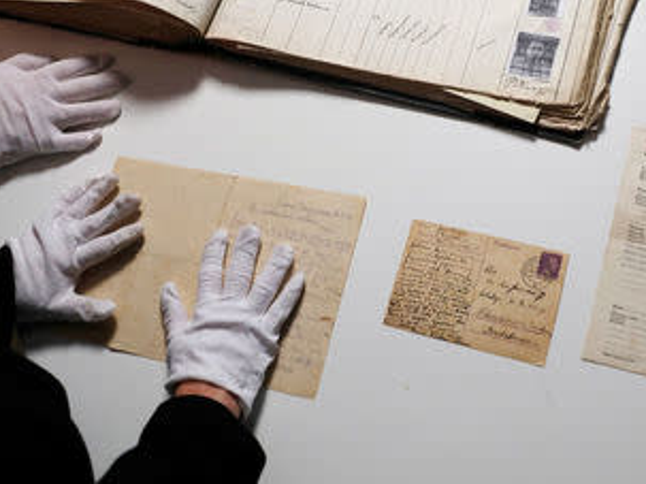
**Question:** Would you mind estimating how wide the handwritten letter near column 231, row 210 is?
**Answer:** 204 mm.

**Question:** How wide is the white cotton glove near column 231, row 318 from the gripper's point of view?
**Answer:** 114 mm.

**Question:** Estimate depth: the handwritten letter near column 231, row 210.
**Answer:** 981 mm.

